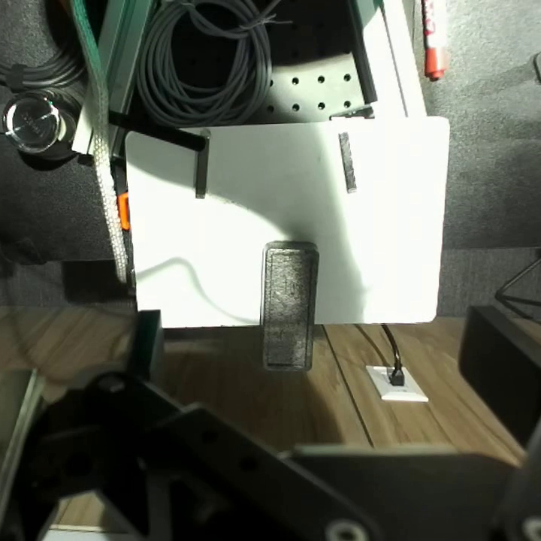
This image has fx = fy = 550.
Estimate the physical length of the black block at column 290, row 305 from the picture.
13.2 cm
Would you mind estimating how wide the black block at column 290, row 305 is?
5.4 cm
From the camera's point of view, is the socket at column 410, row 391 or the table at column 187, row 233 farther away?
The socket
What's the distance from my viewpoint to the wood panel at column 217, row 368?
118.0 cm
